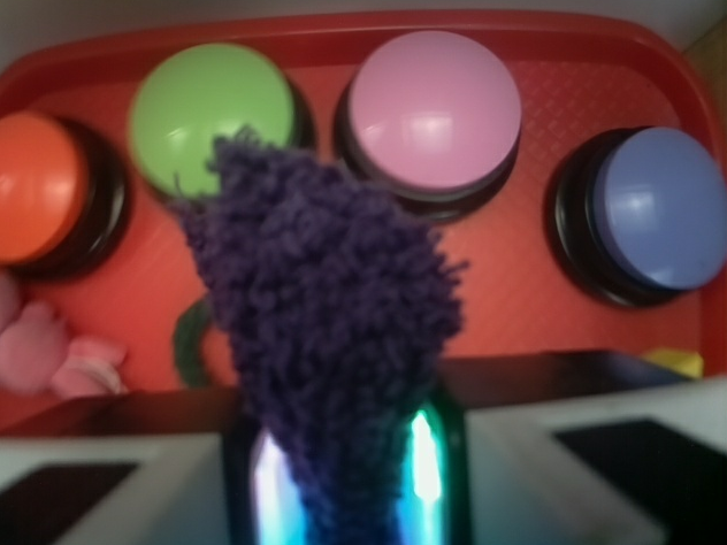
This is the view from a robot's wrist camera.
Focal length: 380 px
Prompt: Report the depth value at the spot at pixel 63,385. Give it in cm.
Response: 15.5 cm

Prompt: Find the depth of the spot at pixel 557,71. Give it in cm.
Response: 18.8 cm

Prompt: Under 8.3 cm from the camera, the spot at pixel 345,109?
Response: no

Prompt: Distance, the spot at pixel 261,40 to the spot at pixel 345,109 (cm)?
Response: 6.0 cm

Prompt: Let me know the depth of the spot at pixel 320,33. Give it in cm.
Response: 17.0 cm

Prompt: What depth does the camera see the spot at pixel 261,40 at (cm)?
Response: 17.1 cm

